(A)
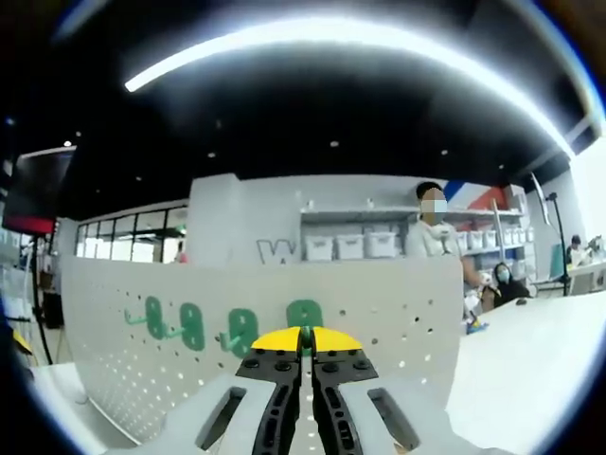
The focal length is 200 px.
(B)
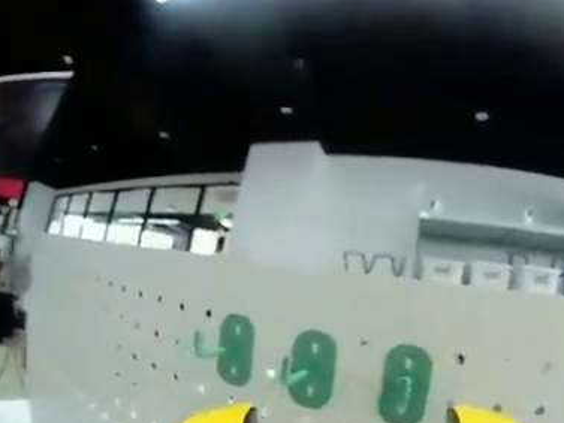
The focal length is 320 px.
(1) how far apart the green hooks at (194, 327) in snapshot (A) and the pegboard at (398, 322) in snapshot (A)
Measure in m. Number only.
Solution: 0.17
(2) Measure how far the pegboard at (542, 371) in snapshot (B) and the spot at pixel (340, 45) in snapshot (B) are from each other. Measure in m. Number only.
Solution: 2.21
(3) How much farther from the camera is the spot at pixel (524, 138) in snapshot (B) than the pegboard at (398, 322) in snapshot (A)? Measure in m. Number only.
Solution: 1.84
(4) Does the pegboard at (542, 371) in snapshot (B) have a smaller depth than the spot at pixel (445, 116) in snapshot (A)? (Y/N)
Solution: Y.
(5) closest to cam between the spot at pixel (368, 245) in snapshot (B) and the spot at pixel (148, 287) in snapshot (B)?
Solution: spot at pixel (148, 287) in snapshot (B)
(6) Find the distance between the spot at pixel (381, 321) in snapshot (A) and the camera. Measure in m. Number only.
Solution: 0.14
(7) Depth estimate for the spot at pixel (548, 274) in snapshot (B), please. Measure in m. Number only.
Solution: 1.41
